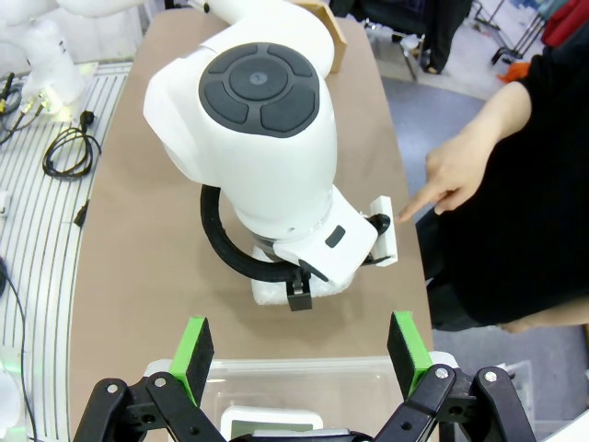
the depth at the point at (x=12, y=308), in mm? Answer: 533 mm
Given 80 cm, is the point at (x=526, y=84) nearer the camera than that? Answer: yes
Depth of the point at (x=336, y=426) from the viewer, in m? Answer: 0.448 m
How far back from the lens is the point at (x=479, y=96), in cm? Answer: 227.5 cm
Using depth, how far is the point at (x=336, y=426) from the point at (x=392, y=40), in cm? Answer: 264.2 cm
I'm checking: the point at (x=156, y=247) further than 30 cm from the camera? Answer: yes
